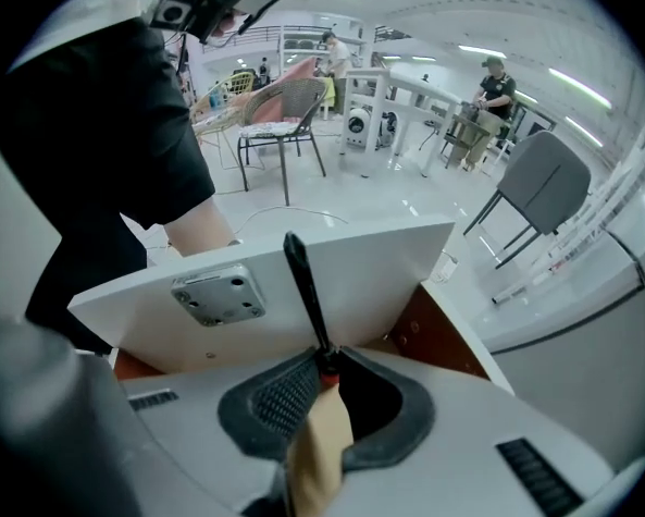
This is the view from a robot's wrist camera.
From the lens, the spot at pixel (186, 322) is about 8 cm away.
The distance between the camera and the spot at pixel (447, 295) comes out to 72 cm.
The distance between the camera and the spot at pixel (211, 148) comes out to 162 cm.
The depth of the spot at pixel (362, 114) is 134 cm.
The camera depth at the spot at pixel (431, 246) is 10 cm.
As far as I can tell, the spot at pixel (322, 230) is 9 cm from the camera.
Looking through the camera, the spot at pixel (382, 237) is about 9 cm away.
